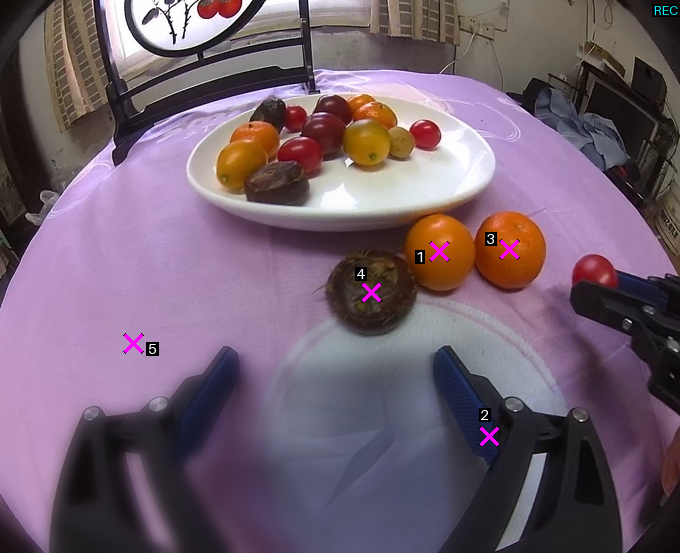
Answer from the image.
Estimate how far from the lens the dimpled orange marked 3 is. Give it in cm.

around 11.9 centimetres

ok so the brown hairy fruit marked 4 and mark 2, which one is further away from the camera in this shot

the brown hairy fruit marked 4

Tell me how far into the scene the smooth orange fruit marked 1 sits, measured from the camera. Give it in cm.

around 11.7 centimetres

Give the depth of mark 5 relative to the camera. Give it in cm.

around 11.9 centimetres

